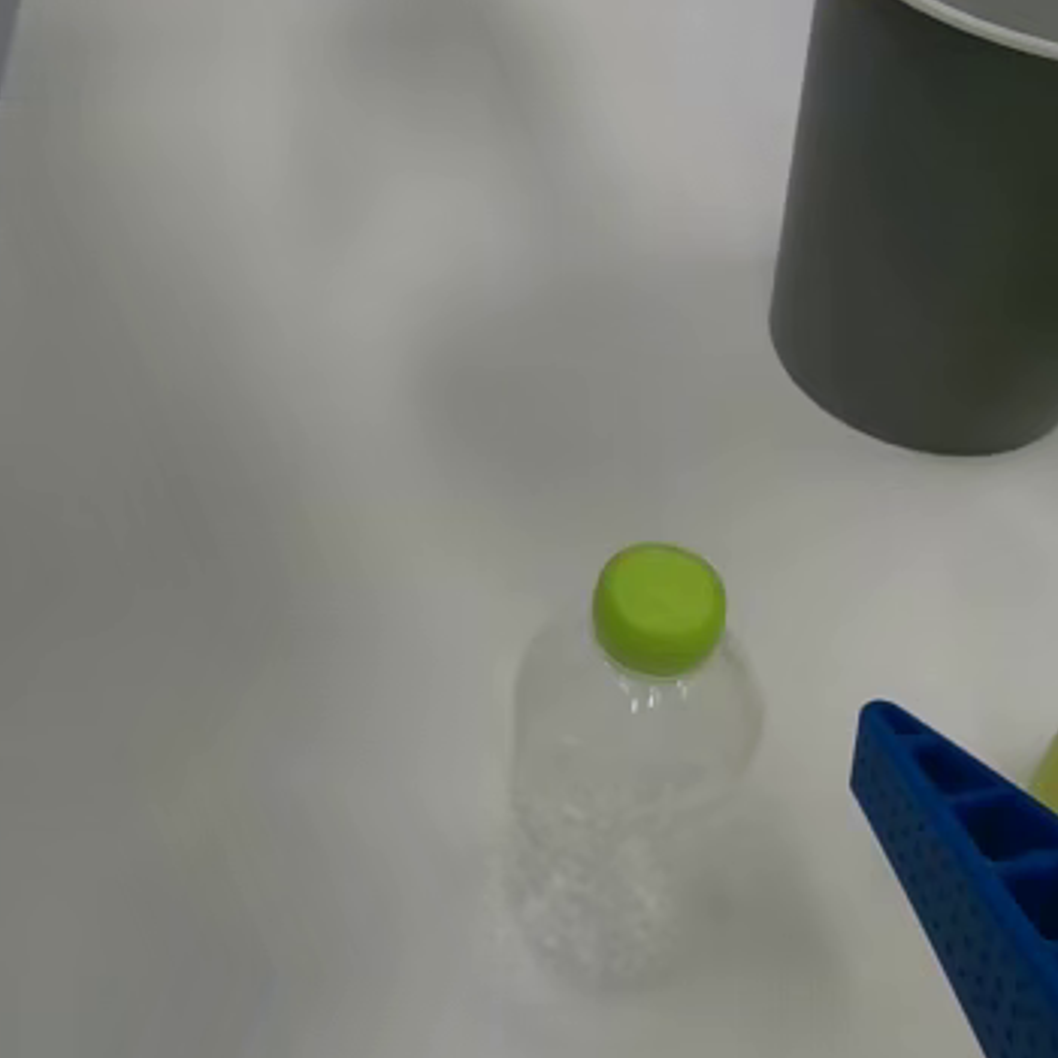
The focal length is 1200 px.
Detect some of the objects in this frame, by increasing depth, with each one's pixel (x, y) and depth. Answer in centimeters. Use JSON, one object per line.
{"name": "yellow-green object", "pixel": [657, 609], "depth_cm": 27.9}
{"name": "clear plastic bottle", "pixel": [636, 714], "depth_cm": 29.0}

